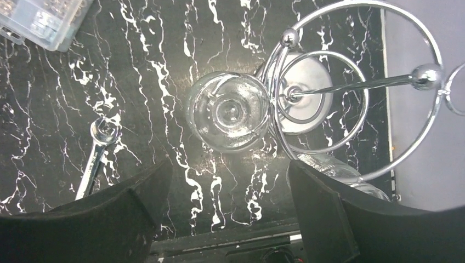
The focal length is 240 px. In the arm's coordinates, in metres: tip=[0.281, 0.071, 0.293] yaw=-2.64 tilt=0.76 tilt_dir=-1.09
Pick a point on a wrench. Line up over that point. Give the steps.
Wrench: pixel (103, 139)
Where the gripper would land: (227, 126)
Gap right in the image ≈ -0.215 m
Gap up in the image ≈ -0.019 m
Image right, in the arm's axes = (cos(yaw), sin(yaw)) = (cos(-2.64), sin(-2.64)) = (-0.877, -0.481)
Image up, in the arm's axes = (-sin(yaw), cos(yaw)) = (0.481, -0.877)
Move = gap right × image right + gap up × image up = -0.215 × (-0.877, -0.481) + (-0.019) × (0.481, -0.877) = (0.179, 0.120) m
Target = tip + move = (0.281, 0.071) + (0.179, 0.120) = (0.460, 0.191) m
Length of the move = √(0.179² + 0.120²) = 0.216 m
Lined up already (within 0.02 m)? 0.216 ≥ 0.02, so no
